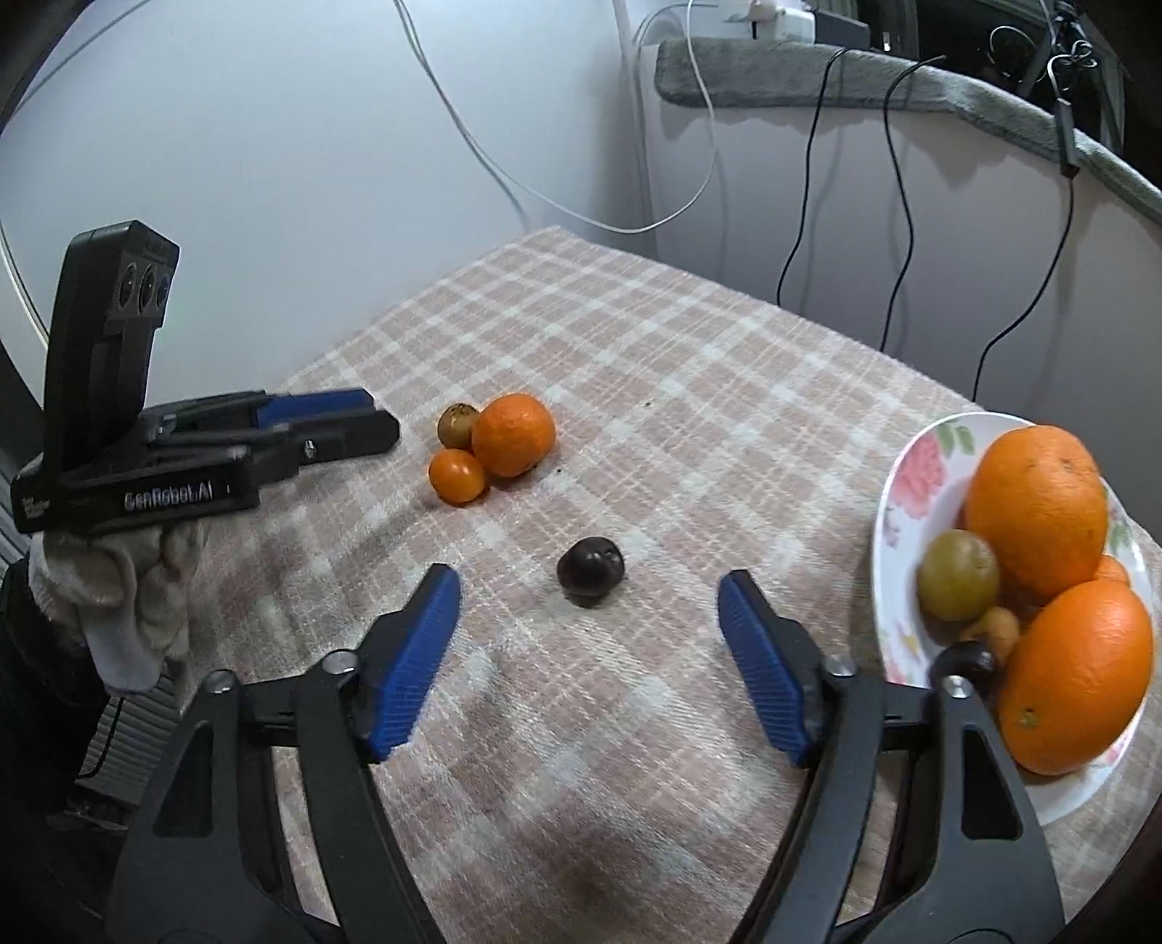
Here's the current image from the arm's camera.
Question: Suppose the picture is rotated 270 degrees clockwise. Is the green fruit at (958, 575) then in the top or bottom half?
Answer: top

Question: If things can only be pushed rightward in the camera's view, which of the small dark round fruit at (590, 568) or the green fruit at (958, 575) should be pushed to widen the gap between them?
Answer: the green fruit

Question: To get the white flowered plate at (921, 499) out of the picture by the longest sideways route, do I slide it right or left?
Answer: left

